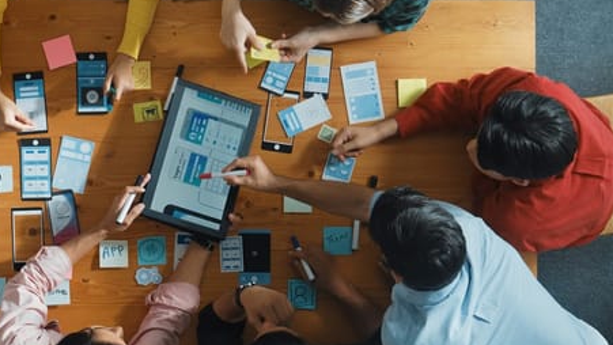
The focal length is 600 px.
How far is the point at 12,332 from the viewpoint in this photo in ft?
5.69

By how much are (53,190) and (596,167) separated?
1.62 m

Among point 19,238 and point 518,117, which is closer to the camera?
point 518,117

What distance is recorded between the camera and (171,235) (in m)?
1.86

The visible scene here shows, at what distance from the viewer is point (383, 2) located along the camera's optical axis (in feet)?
5.18

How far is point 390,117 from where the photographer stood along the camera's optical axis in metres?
1.88

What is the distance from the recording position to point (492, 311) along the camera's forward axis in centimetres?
155

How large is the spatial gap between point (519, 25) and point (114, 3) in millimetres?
1269

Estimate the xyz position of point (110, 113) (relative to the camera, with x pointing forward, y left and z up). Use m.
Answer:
(1.89, 0.60, 0.18)

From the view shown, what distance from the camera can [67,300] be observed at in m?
1.85

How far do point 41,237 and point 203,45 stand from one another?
0.77m

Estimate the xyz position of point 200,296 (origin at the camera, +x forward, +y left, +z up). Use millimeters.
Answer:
(1853, 324, -382)

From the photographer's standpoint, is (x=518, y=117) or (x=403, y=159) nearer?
(x=518, y=117)

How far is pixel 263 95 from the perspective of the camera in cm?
188

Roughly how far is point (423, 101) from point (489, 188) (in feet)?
1.11

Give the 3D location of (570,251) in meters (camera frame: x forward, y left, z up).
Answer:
(2.64, -1.19, -0.36)

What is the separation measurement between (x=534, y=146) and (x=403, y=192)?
0.38 m

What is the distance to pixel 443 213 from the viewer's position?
149 centimetres

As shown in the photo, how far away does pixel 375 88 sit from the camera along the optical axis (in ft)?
6.17

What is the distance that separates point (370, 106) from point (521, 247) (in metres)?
0.64
